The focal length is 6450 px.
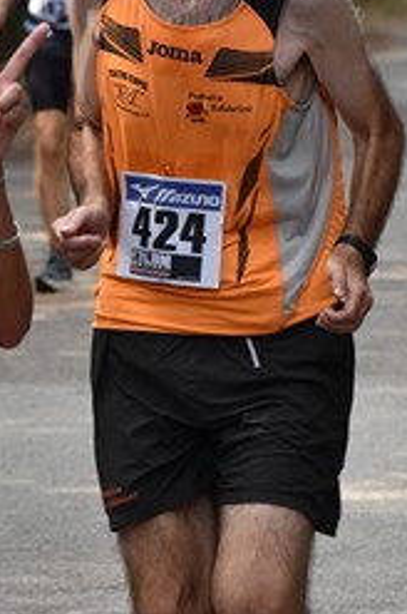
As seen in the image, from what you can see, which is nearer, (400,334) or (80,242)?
(80,242)

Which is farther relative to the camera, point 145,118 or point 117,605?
point 117,605

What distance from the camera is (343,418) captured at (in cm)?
1107

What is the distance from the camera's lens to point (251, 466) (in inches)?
424

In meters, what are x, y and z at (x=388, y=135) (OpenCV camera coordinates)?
(0.32, -0.30, 11.33)

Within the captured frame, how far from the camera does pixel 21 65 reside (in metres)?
8.98

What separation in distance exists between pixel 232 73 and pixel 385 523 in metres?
7.19

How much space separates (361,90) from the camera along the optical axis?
36.5 ft

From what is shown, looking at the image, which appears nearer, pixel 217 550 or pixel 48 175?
pixel 217 550

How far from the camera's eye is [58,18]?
28.1 meters

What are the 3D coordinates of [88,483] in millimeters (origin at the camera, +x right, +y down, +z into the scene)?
(-348, 531, 19472)

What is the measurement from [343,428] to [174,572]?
478 millimetres

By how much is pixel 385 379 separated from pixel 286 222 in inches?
501

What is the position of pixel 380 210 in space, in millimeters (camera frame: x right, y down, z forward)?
(311, -170, 11329)

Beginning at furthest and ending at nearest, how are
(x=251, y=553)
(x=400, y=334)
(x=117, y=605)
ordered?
(x=400, y=334), (x=117, y=605), (x=251, y=553)

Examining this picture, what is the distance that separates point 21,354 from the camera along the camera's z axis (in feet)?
83.1

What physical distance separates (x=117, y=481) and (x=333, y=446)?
37cm

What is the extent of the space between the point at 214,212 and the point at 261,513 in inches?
24.1

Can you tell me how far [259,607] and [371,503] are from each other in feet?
27.3

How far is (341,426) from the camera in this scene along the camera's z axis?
1102cm

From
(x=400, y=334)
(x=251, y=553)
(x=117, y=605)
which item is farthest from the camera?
(x=400, y=334)

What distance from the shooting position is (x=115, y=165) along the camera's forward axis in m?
11.3

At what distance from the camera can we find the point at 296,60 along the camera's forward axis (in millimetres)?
11027
